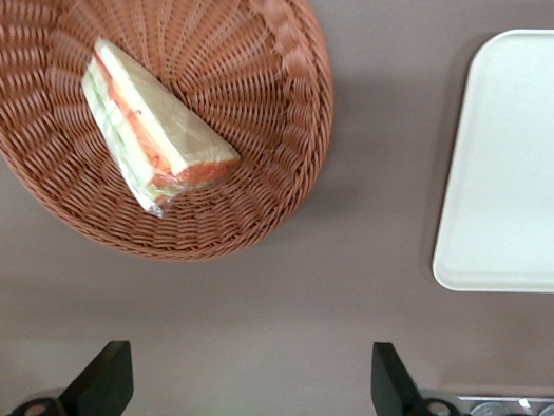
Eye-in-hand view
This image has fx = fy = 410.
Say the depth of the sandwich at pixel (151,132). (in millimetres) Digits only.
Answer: 298
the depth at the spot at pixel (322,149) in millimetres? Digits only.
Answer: 347
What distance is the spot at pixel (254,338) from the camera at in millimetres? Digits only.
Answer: 508
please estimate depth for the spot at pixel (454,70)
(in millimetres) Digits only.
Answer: 359
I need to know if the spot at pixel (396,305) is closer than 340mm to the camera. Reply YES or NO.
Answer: NO
